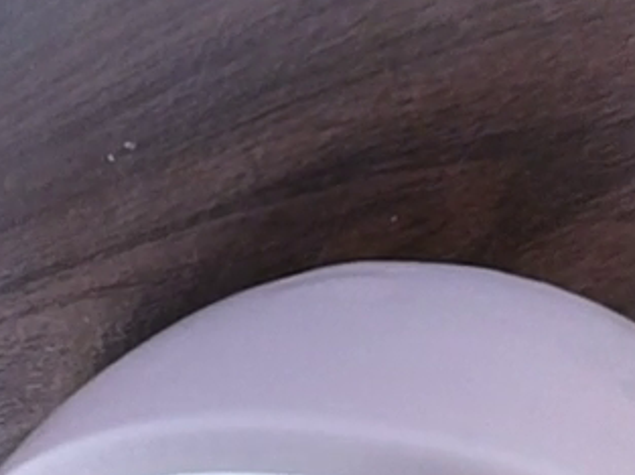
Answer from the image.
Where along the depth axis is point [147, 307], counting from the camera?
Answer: 12.6 cm
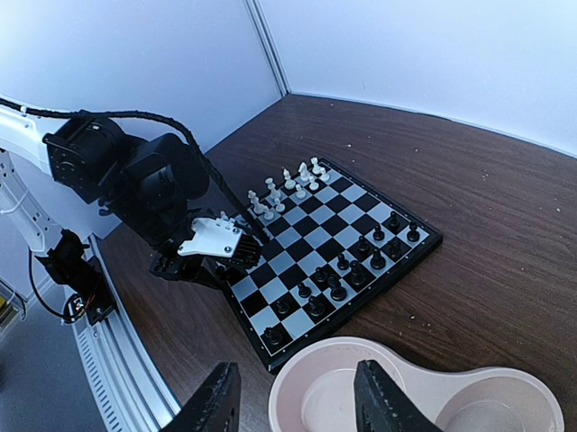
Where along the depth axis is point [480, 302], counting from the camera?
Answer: 30.6 cm
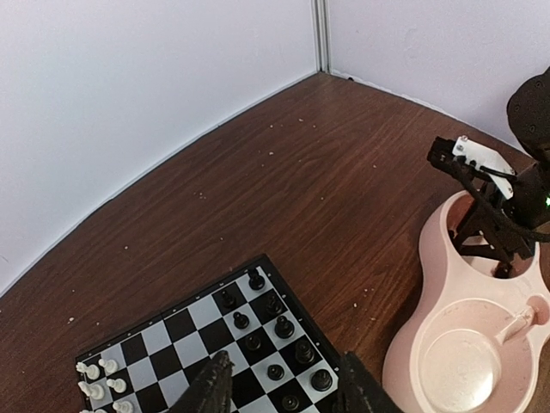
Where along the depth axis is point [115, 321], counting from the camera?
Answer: 31.1 cm
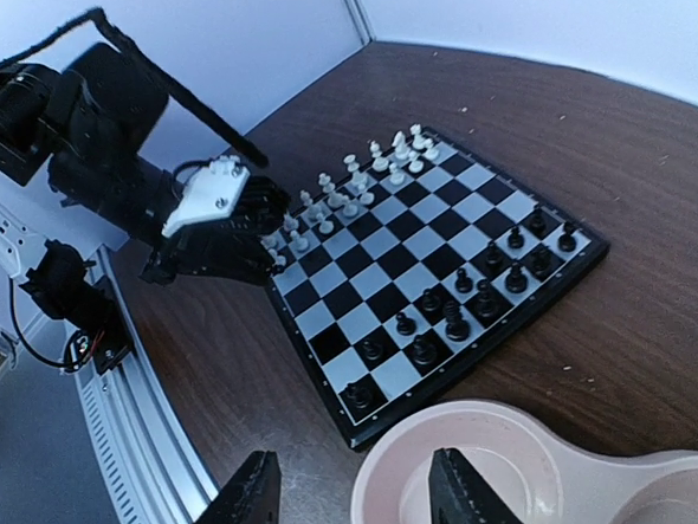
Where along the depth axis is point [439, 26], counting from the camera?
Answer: 66.5 cm
